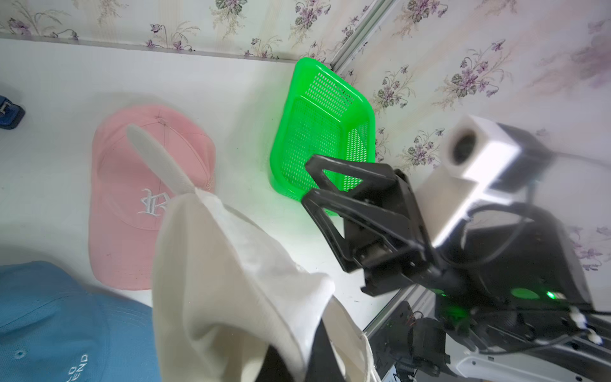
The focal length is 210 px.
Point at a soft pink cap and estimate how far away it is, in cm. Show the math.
Pixel: (130, 195)
Edge pixels: (148, 288), (155, 105)
Apparent size = √((155 - 148)² + (288 - 105)²) = 183 px
True size ≈ 25.1 cm
Depth = focal length · true size / apparent size = 210 · 25.1 / 183 = 28.8 cm
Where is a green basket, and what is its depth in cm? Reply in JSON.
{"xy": [327, 123], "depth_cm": 65.6}
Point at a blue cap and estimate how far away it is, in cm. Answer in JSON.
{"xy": [73, 335], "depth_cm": 22.6}
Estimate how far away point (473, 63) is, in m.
0.547
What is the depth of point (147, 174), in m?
0.288
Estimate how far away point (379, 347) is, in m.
0.484
